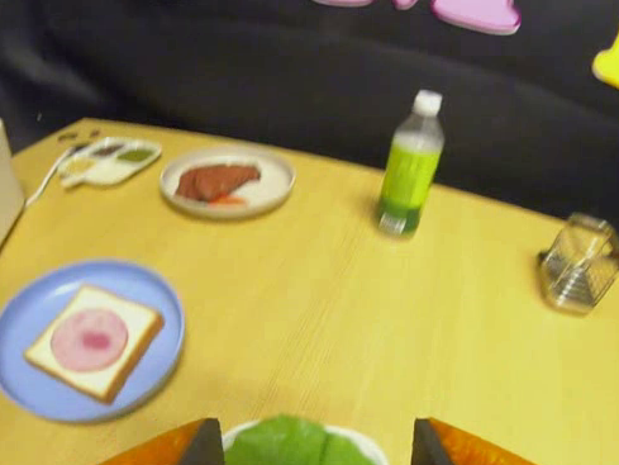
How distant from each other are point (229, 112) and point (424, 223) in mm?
472

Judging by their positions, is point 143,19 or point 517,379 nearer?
point 517,379

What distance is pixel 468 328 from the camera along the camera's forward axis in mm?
412

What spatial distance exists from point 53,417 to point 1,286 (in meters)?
0.23

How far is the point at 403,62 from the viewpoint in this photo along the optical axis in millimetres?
641

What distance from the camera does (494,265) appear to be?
0.51m

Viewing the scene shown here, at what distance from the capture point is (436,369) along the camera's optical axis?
0.36m

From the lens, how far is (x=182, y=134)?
81.7 cm

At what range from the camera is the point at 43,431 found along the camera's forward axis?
0.865 ft

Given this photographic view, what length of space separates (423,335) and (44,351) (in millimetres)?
374

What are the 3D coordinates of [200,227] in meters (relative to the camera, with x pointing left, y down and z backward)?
(0.144, -0.009, -0.537)

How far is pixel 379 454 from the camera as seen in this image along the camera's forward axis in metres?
0.28

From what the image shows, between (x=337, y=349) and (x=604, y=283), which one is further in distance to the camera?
(x=604, y=283)

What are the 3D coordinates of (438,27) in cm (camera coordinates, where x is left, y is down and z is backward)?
(-20.4, -39.2, -58.2)

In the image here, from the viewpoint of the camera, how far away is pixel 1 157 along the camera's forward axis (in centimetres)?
45.1

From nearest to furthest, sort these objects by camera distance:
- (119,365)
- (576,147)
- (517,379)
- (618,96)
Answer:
(119,365), (517,379), (618,96), (576,147)

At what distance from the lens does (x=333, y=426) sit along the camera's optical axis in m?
0.30

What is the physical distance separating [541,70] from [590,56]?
0.10m

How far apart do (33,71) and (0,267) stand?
76.7 centimetres

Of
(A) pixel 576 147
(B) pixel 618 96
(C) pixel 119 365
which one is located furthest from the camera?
(A) pixel 576 147

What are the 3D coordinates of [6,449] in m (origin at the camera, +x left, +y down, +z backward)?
(0.268, 0.204, -0.237)

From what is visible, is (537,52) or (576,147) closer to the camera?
(537,52)

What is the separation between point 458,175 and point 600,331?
434mm
